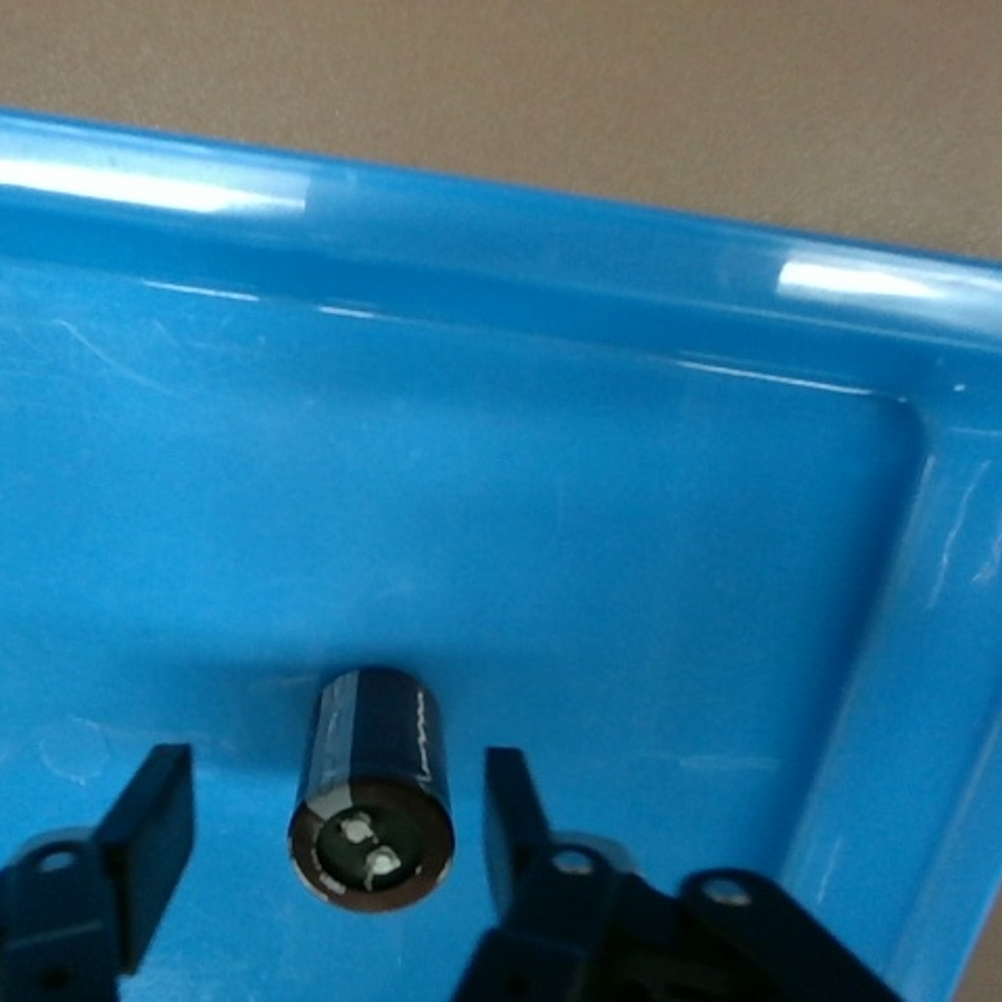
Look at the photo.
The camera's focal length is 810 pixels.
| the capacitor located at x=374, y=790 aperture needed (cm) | 2.6 |
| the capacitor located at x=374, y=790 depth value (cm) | 14.0 |
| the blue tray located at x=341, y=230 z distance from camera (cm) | 12.9 |
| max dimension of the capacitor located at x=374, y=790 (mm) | 49 |
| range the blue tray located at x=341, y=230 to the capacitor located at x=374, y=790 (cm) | 9.4 |
